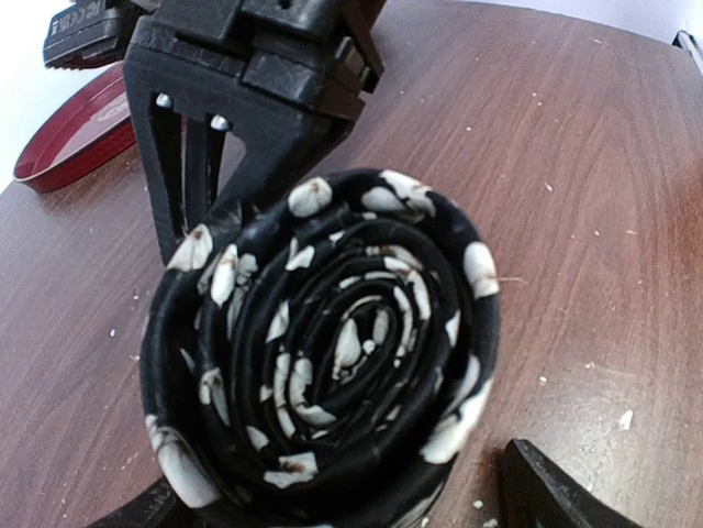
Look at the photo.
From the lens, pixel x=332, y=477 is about six centimetres away.
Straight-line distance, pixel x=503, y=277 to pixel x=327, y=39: ten centimetres.
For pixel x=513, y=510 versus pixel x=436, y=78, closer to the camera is pixel x=513, y=510.
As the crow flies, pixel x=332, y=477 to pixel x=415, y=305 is four centimetres.
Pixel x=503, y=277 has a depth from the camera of thirteen centimetres.
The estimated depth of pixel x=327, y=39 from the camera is seven centimetres.
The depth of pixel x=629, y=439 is nine centimetres.
